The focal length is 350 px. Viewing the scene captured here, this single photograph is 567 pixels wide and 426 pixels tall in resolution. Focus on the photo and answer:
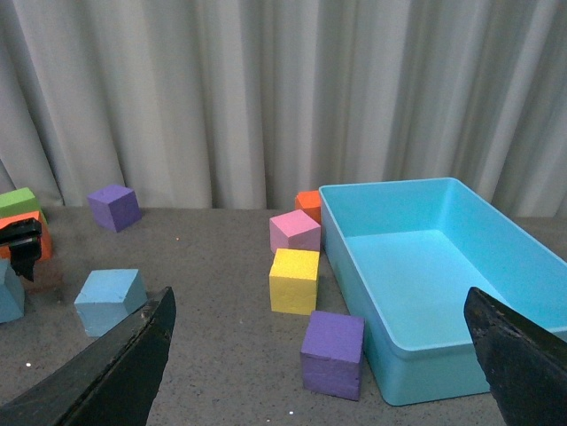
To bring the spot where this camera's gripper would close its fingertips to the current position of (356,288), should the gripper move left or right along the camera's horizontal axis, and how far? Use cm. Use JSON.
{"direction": "right", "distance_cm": 7.7}

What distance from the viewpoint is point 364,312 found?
0.389 meters

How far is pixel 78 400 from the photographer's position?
0.199 feet

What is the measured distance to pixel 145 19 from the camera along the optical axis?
1.750 ft

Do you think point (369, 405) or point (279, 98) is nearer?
point (369, 405)

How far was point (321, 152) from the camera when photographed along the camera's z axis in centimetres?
68.4

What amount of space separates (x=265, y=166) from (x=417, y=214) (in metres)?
0.302

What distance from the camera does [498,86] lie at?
0.607 meters

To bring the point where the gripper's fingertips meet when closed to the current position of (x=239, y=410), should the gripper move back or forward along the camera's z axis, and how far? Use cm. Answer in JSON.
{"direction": "forward", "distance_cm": 25.6}

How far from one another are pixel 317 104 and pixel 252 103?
11.6cm

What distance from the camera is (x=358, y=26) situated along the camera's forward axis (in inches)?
23.19

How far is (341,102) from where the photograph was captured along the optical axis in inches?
26.07

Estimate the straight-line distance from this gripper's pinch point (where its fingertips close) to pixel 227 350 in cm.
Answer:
35.4

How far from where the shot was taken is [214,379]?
0.385 metres

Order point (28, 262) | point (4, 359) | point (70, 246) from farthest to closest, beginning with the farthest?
point (70, 246) → point (28, 262) → point (4, 359)

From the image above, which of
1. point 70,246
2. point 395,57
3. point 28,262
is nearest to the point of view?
point 28,262

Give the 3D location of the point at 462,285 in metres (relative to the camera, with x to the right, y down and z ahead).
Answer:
(0.259, 0.098, 0.508)

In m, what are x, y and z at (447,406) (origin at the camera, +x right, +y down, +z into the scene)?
(0.166, 0.192, 0.355)

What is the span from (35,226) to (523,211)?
2.721 feet

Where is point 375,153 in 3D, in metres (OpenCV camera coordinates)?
(0.171, -0.119, 0.662)

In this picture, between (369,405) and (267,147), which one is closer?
(369,405)

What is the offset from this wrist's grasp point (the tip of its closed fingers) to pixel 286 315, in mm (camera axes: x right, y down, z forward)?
(-4, 107, 365)

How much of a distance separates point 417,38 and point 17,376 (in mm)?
730

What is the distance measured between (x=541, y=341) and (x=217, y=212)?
65.5 centimetres

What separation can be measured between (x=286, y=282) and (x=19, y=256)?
1.126ft

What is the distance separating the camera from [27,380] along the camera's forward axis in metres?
0.389

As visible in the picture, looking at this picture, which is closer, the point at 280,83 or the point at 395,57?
the point at 395,57
